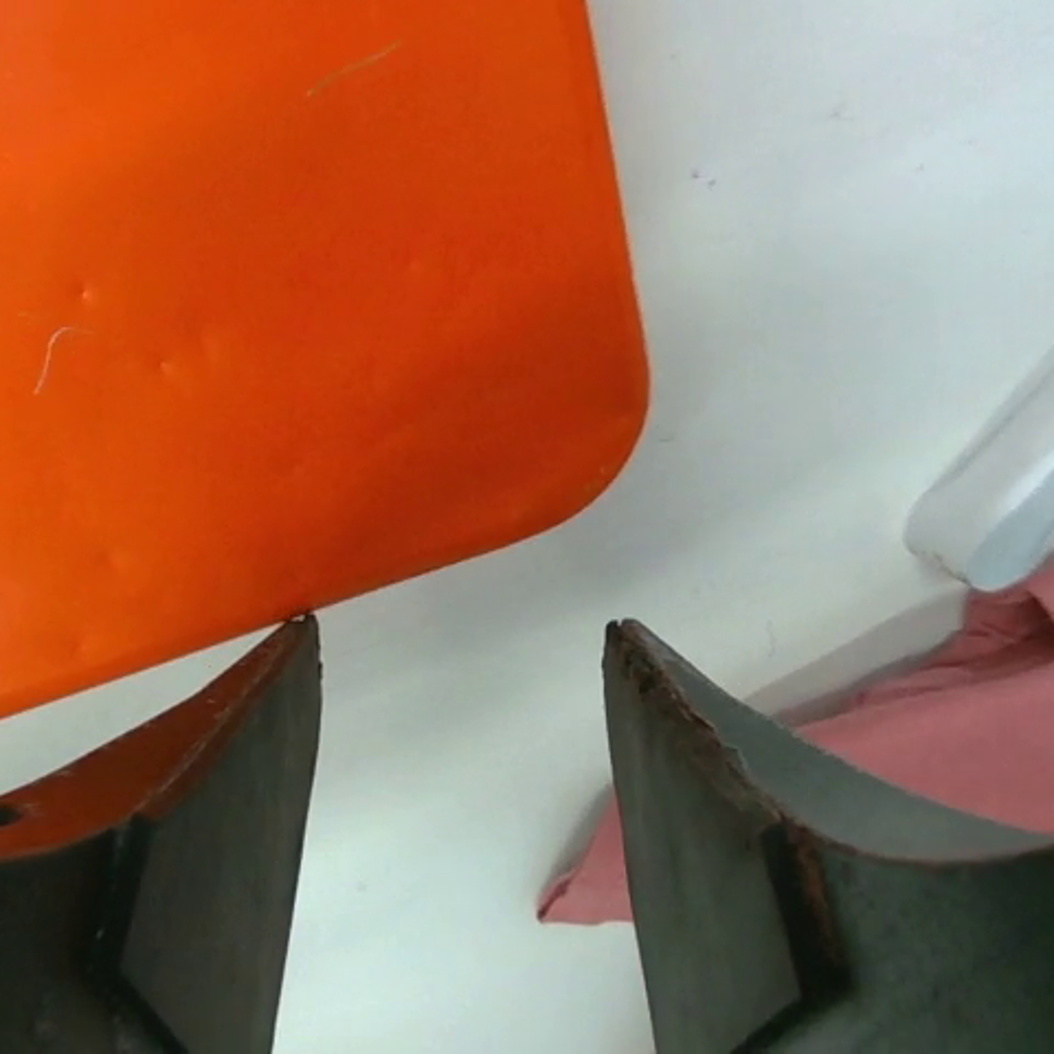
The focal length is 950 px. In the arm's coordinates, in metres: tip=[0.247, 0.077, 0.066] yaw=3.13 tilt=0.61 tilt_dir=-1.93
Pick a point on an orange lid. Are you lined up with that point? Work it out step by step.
Orange lid: at (88, 312)
Spot straight below the gripper: (396, 519)
Gap right in the image ≈ -0.052 m
Gap up in the image ≈ 0.050 m
Image right, in the arm's axes = (cos(yaw), sin(yaw)) = (cos(3.13), sin(3.13)) = (-1.000, 0.012)
Image up, in the arm's axes = (-sin(yaw), cos(yaw)) = (-0.012, -1.000)
Move = gap right × image right + gap up × image up = -0.052 × (-1.000, 0.012) + 0.050 × (-0.012, -1.000) = (0.051, -0.051) m
Goal = tip + move = (0.247, 0.077) + (0.051, -0.051) = (0.298, 0.026) m
Length of the move = √(0.051² + (-0.051)²) = 0.072 m
Lined up (within 0.02 m)? 0.072 ≥ 0.02, so no
